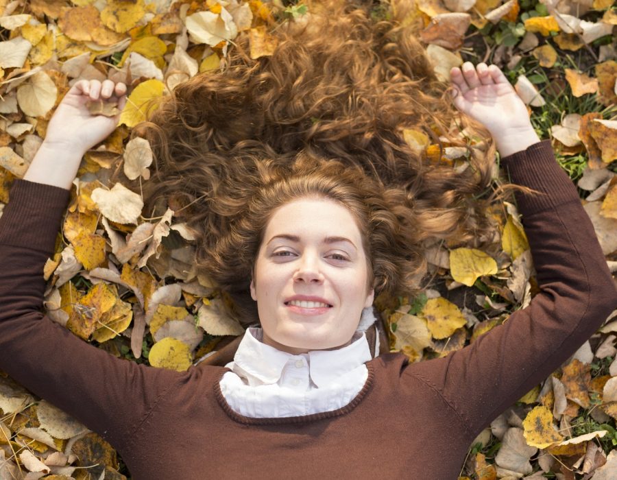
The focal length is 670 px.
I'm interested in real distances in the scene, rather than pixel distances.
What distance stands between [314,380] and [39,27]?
1.96 meters

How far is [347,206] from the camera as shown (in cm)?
266

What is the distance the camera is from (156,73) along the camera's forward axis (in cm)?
297

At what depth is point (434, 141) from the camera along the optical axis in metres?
3.01

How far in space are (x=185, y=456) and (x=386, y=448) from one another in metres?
0.74

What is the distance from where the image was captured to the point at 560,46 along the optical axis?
10.3ft

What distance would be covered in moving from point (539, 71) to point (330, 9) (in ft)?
3.38

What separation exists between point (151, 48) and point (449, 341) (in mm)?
1884

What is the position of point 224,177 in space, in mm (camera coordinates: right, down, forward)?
(-368, -272, 2926)

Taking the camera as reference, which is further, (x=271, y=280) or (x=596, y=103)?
(x=596, y=103)

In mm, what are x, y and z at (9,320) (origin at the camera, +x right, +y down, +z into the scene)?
(-1159, 313, 2590)

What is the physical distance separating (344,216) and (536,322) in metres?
0.89

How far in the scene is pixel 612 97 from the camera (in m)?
3.10

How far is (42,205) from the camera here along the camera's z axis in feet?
9.00

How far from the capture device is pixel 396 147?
9.55 ft

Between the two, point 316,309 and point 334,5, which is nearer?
point 316,309

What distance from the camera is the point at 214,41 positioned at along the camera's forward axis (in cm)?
292

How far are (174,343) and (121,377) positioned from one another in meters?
0.36

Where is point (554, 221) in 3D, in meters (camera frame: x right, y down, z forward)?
(1.02, -0.08, 2.78)

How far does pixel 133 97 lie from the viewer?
2.94m
